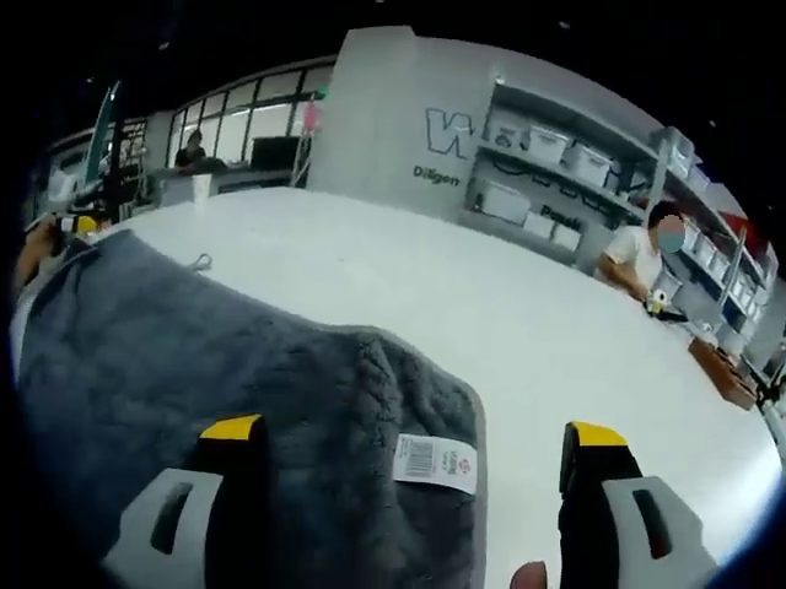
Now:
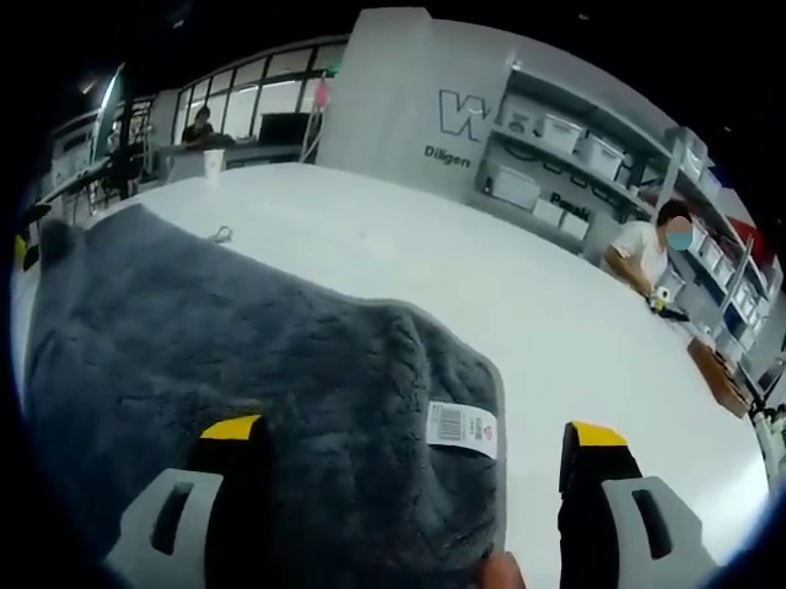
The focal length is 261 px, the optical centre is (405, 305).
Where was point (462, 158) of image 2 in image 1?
[451, 177]
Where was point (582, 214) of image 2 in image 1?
[574, 224]
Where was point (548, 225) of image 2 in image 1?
[539, 238]
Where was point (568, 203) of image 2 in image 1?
[558, 214]
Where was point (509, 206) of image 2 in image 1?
[499, 222]
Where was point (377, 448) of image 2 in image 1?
[340, 484]
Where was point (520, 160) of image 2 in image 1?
[508, 174]
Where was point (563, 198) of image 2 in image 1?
[553, 209]
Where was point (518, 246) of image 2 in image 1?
[507, 261]
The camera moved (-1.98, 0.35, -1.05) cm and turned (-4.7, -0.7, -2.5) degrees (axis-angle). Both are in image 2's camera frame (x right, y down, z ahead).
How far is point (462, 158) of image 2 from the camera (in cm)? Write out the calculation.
Match in image 1: (451, 177)
Lens distortion: too large to triangulate
Depth by eye ≈ 218.3 cm
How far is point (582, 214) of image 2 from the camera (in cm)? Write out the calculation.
Match in image 1: (574, 224)
Lens distortion: too large to triangulate
Depth by eye ≈ 201.3 cm
